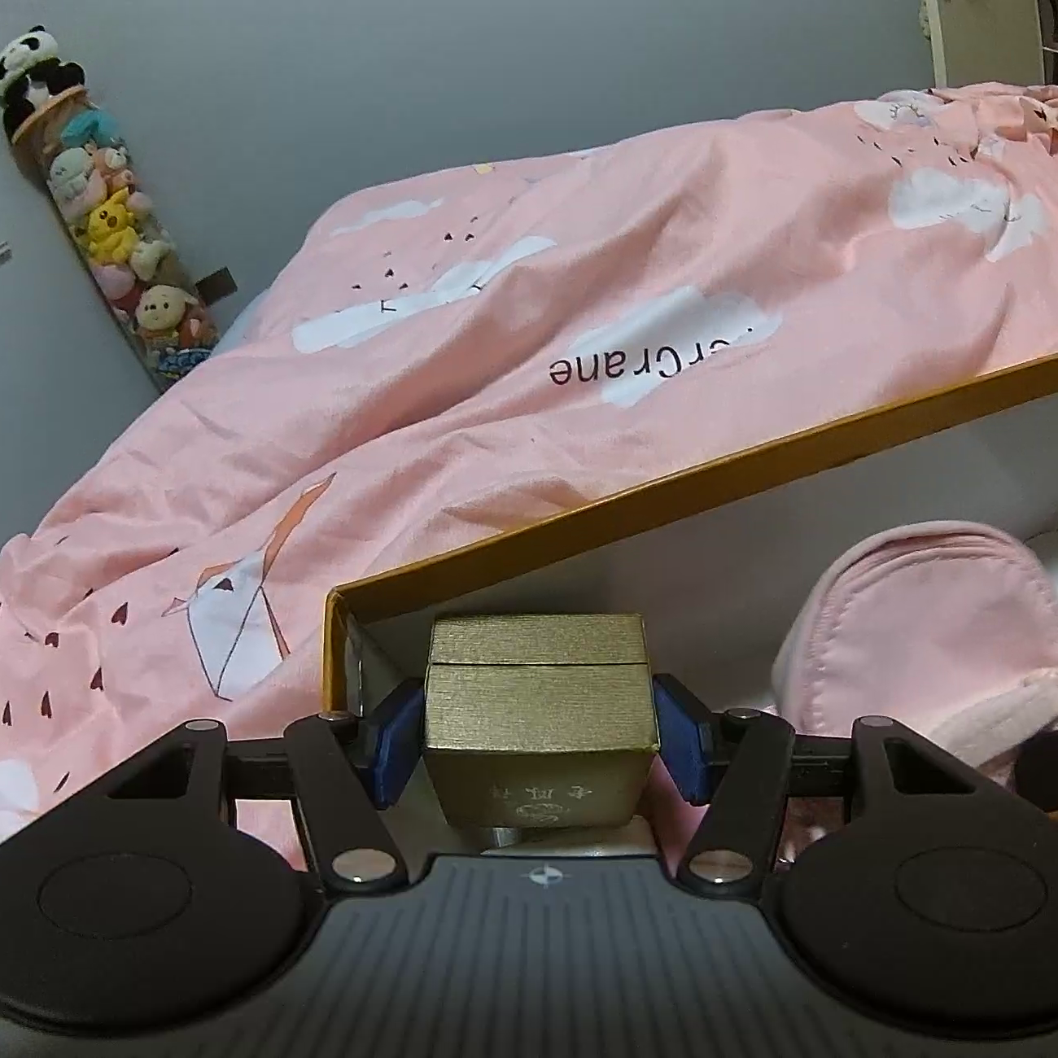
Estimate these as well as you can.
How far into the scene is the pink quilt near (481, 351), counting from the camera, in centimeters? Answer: approximately 32.0 cm
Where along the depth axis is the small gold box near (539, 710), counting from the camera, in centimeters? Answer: approximately 12.3 cm
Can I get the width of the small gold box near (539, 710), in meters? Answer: approximately 0.047 m
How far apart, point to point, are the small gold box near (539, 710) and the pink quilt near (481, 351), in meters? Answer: approximately 0.245 m
